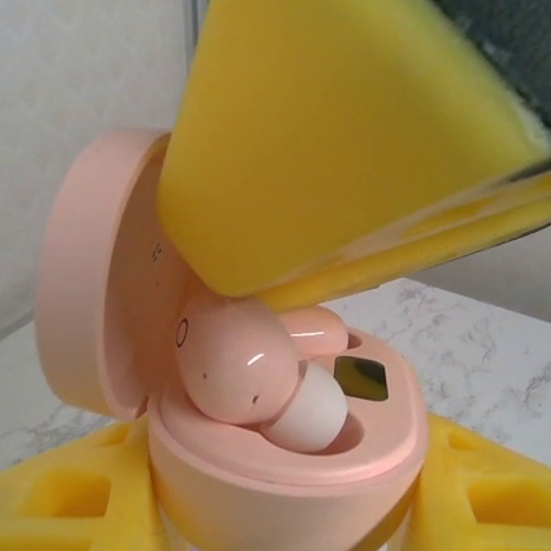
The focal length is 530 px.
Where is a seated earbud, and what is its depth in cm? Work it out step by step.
Position in the image: (244, 374)
Endpoints: (211, 416), (294, 341)
Span in pixels = √((294 − 211)² + (416 − 341)²) = 112 px
Actual span ≈ 1.5 cm
Depth = focal length × actual span / span in pixels = 530 × 1.5 / 112 = 7.1 cm
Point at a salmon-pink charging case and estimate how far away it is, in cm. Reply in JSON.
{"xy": [272, 510], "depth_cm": 6.5}
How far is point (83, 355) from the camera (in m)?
0.068
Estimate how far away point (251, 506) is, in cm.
6.6
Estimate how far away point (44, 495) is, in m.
0.071
